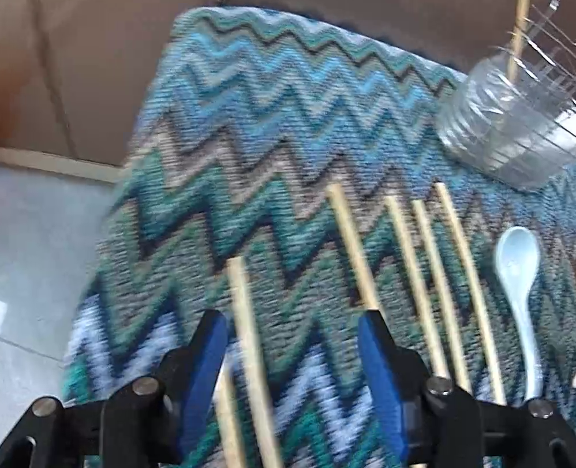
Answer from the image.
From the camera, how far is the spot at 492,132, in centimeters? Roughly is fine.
The camera is 25 cm from the spot at 492,132.
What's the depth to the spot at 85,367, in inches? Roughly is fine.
6 in or so.
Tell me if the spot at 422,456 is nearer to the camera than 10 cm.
yes
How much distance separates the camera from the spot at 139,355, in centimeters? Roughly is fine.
Around 17 cm.
